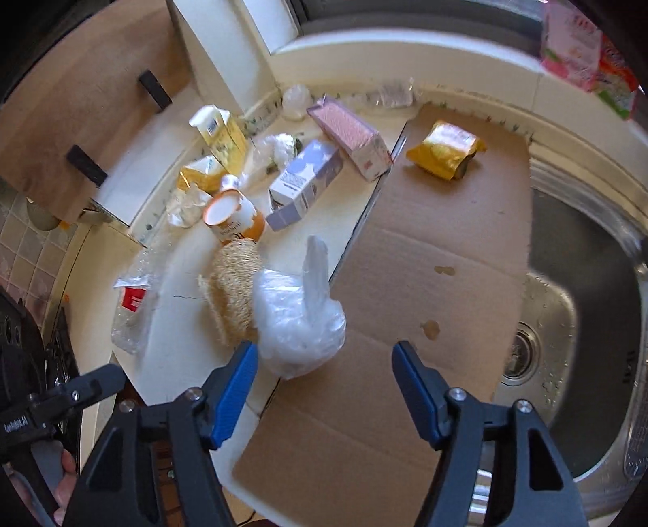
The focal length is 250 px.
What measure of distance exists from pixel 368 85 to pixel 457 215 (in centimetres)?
26.1

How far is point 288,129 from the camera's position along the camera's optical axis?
34.3 centimetres

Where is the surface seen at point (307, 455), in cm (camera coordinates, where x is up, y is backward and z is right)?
(-14.1, -16.2, -1.4)

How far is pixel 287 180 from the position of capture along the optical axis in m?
0.239

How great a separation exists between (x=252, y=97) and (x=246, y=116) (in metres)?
0.043

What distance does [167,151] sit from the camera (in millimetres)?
325

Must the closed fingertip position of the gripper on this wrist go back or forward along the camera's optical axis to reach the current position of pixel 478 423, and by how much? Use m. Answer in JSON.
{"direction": "back", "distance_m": 0.074}

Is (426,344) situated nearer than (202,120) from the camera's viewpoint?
Yes

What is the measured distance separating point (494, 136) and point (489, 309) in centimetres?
23.6

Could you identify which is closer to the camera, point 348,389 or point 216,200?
point 348,389

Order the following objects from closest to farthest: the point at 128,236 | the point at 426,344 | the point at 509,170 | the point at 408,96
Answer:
the point at 426,344 → the point at 509,170 → the point at 408,96 → the point at 128,236

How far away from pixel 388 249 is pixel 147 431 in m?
0.208

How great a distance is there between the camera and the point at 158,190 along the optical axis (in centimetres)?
33.3

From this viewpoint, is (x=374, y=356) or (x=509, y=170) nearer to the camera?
(x=374, y=356)

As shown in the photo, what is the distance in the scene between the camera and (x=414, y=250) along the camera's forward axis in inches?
8.00

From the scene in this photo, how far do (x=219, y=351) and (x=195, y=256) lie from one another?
13.2 centimetres

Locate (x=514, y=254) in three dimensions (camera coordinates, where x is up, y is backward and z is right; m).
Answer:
(0.022, -0.175, 0.170)

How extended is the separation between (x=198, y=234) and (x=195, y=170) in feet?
0.377

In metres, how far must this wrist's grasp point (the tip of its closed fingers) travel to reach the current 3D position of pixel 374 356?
0.067

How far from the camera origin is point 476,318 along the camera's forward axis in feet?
0.550

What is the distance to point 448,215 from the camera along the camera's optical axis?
206mm

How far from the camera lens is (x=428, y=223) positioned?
0.209 m

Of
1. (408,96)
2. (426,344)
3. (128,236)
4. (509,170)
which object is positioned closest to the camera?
(426,344)

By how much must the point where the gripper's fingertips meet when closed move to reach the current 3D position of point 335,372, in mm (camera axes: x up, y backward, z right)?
(-37, -54, 7)

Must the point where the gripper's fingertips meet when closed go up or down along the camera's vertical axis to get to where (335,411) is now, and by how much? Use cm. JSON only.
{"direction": "down", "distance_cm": 6.5}

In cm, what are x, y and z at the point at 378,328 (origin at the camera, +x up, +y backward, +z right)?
(-3.8, -18.8, 4.1)

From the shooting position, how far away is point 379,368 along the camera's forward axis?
0.576 feet
